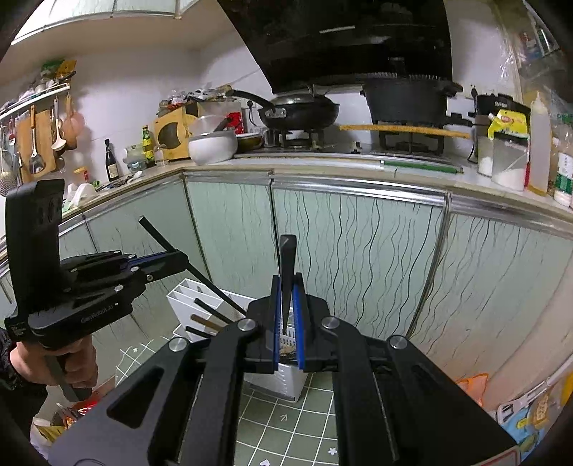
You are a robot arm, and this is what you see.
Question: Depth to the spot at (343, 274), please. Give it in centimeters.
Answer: Somewhere near 58.4 centimeters.

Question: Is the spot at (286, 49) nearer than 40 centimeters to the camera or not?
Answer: No

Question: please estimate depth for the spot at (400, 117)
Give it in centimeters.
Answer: 51.5 centimeters from the camera.

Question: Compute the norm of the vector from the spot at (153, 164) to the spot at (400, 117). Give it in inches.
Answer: My estimate is 50.0 inches.

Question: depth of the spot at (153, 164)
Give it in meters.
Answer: That's 1.107 meters.

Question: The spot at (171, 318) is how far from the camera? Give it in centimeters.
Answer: Roughly 87.8 centimeters from the viewpoint.

